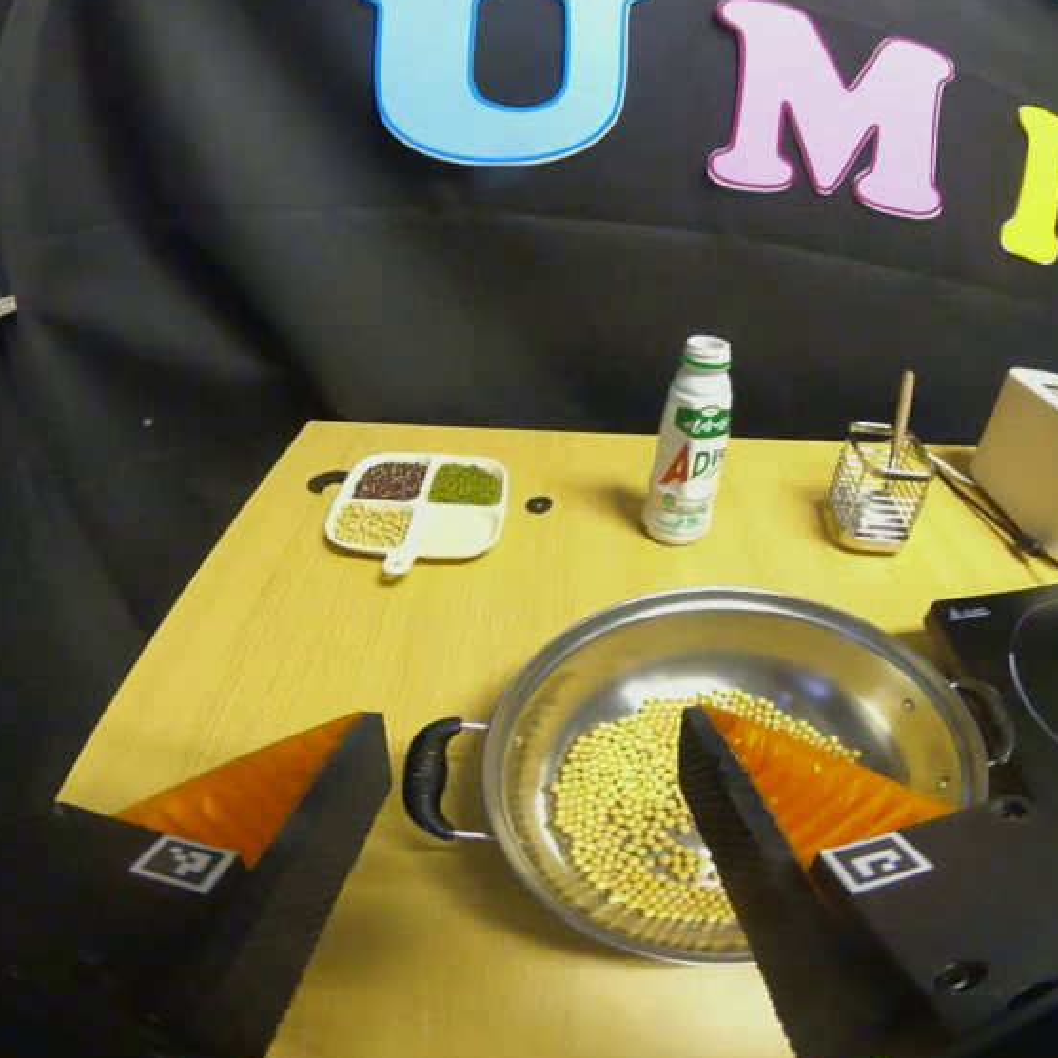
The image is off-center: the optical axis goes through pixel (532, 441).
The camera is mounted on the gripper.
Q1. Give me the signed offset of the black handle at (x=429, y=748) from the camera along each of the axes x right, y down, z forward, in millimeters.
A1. -50, 168, 258

